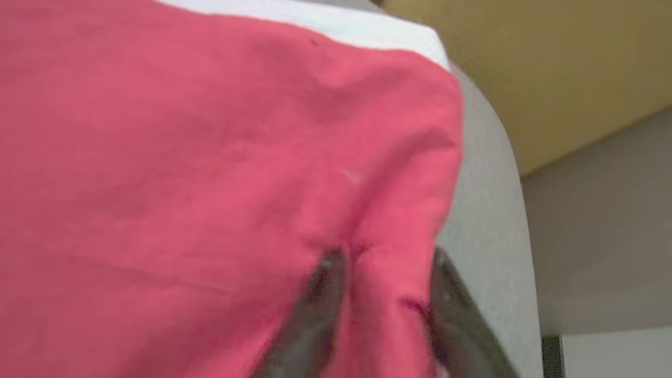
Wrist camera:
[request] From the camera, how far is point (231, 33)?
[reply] Around 17.9cm.
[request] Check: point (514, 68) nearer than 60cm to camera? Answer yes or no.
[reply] yes
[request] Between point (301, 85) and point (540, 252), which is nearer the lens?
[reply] That's point (301, 85).
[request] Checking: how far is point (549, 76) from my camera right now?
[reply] Depth: 36.2cm.
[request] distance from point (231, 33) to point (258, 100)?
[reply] About 3.3cm, straight-line.
